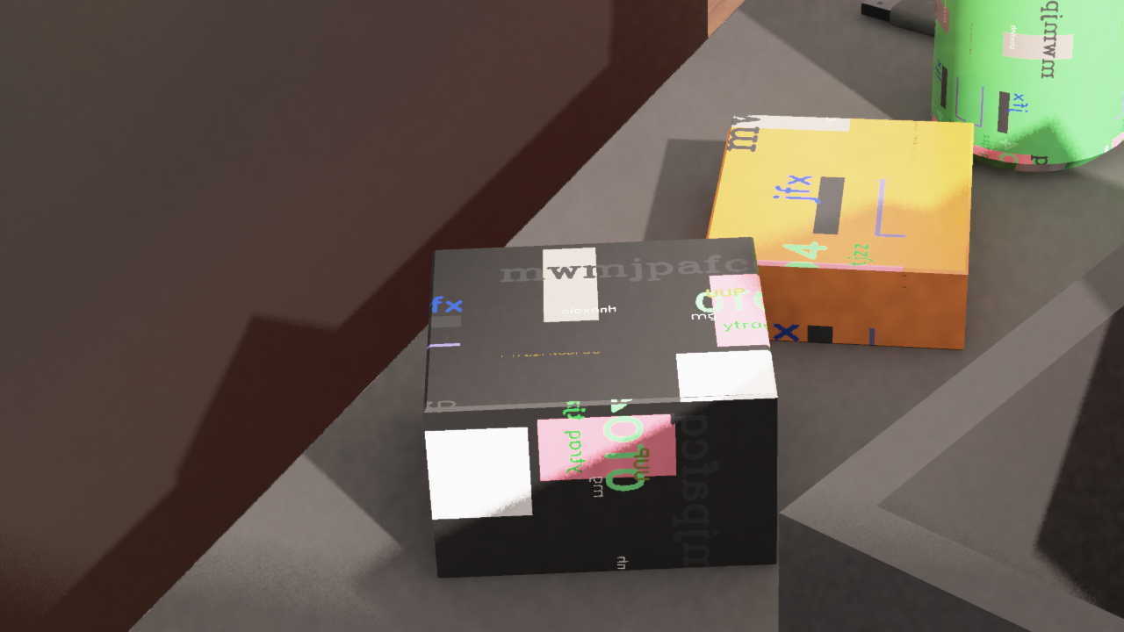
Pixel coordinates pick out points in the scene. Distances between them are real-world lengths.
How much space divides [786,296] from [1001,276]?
0.074 m

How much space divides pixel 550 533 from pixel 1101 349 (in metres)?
0.170

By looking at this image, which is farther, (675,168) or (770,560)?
(675,168)

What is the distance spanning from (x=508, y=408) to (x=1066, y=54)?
248 mm

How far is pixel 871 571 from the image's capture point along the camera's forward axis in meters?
0.433

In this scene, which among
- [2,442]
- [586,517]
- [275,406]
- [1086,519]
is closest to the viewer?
[1086,519]

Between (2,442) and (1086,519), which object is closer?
(1086,519)

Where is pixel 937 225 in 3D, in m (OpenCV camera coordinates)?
(0.105, -0.025, 0.705)

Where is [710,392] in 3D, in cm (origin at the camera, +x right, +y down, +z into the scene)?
(3.5, 1.8, 59.5)

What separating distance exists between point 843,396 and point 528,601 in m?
0.119

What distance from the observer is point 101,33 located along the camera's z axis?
683 mm

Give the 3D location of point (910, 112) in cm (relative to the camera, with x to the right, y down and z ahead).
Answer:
(11.3, -6.6, 81.6)

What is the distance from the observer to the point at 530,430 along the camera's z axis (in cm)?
59.8

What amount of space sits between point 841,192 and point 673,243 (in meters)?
0.088

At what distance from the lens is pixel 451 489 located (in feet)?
1.992

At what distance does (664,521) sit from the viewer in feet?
2.012

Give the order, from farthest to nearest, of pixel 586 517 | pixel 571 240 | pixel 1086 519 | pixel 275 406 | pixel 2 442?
pixel 275 406 > pixel 571 240 > pixel 2 442 > pixel 586 517 > pixel 1086 519

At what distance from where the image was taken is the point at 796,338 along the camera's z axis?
70.4cm

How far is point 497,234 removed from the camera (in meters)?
0.934

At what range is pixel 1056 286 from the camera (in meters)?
0.724

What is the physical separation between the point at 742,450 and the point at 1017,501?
0.124m

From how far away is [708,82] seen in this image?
0.840m
